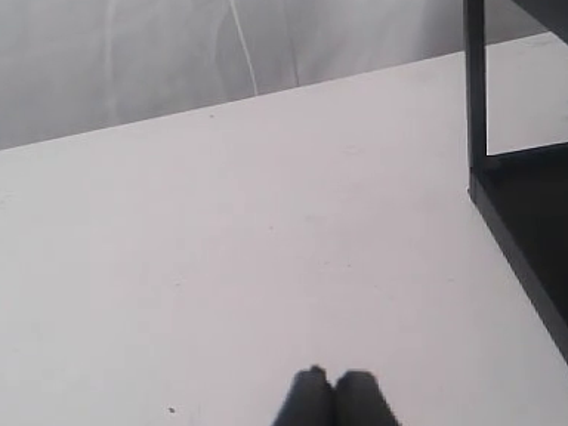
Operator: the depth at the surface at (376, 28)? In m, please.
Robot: That's 0.853 m.
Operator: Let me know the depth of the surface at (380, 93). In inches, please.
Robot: It's 29.6 in away.
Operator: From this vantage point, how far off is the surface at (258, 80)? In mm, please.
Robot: Approximately 871 mm.
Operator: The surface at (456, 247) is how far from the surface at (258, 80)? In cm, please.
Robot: Close to 46.8 cm.
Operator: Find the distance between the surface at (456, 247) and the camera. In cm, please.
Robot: It's roughly 46.3 cm from the lens.
